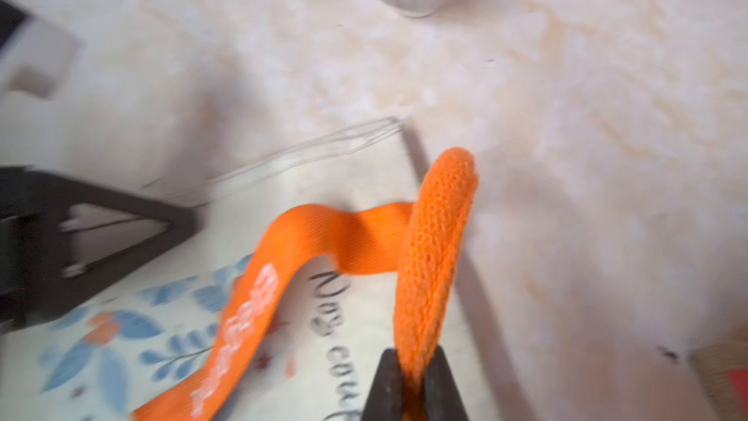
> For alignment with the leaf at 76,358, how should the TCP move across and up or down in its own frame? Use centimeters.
20.1 to the left, 9.1 down
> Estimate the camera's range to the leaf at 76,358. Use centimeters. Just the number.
20.0
